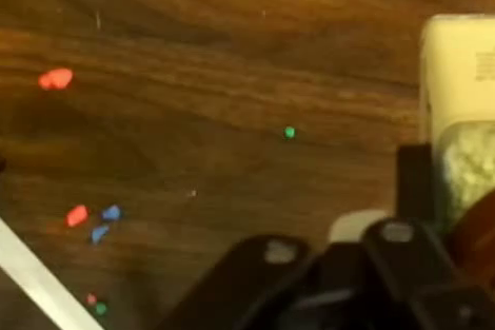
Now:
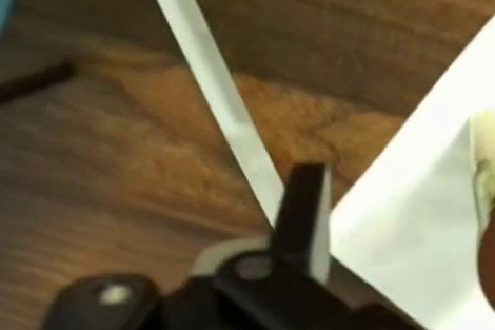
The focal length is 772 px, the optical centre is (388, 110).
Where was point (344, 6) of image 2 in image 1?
hidden
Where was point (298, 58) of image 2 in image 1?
out of view
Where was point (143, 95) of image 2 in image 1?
out of view
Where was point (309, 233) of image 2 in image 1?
on the gripper
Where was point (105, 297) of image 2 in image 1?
on the gripper
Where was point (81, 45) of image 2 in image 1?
out of view
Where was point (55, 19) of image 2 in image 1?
out of view
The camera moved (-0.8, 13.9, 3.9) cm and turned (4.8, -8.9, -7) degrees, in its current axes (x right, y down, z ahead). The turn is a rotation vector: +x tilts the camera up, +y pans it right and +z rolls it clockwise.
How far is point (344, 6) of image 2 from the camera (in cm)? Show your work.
Same point in image 1: hidden, so can't triangulate
Depth by eye ≈ 29.7 cm
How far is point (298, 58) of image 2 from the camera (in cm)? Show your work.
Same point in image 1: out of view, so can't triangulate
Depth by eye ≈ 30.3 cm
